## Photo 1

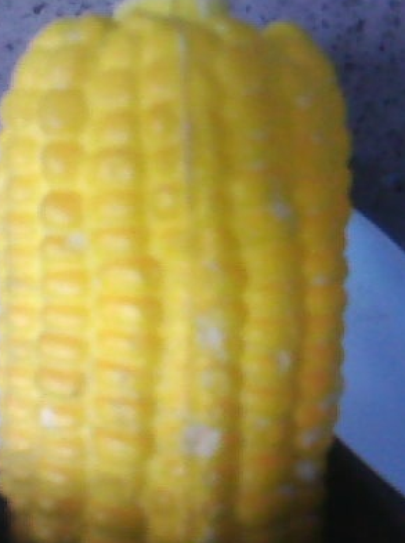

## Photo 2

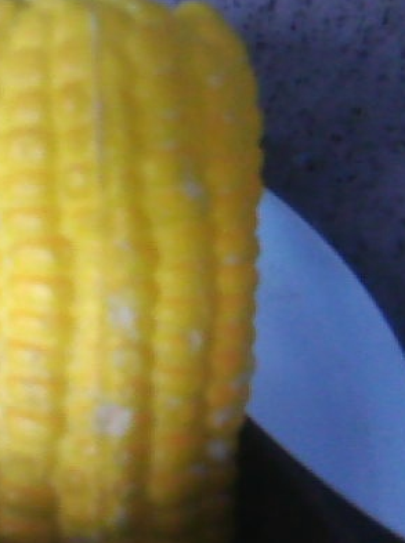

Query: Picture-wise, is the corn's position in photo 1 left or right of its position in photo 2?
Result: right
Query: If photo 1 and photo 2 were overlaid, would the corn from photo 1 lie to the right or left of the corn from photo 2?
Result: right
